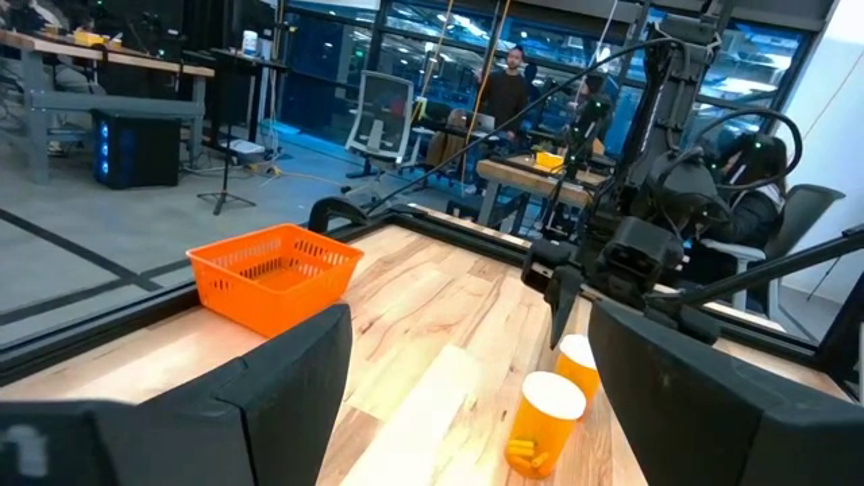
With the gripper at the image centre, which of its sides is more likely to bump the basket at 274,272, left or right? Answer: left
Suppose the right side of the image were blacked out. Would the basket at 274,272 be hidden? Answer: no
